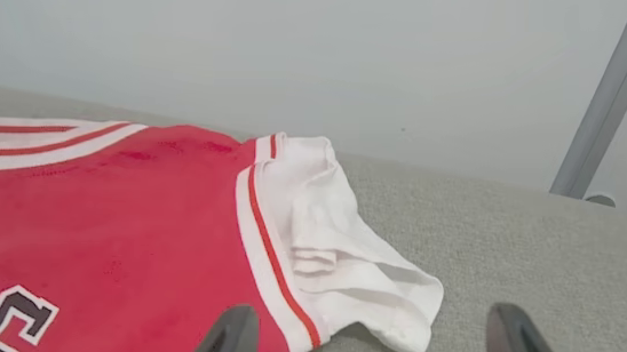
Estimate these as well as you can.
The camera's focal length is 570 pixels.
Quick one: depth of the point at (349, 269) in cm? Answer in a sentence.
Its depth is about 25.7 centimeters.

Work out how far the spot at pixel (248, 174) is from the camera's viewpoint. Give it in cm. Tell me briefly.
Approximately 30.7 centimeters.

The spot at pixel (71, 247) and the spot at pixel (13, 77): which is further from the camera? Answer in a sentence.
It would be the spot at pixel (13, 77).

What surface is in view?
A plain grey, textured surface

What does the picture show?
A red and white sports-style jersey lies on a grey surface, with dark gripper fingers at the bottom edge.

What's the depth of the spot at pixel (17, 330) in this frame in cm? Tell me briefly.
Estimated at 20.7 centimeters.

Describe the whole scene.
A red jersey with white and red striped trim lies on a grey textured surface, with crumpled white fabric at its right side and part of a black and white printed character at the lower left. A pale wall is behind it, with a grey metal post at the right. Two dark, blurry gripper fingers show at the bottom edge.

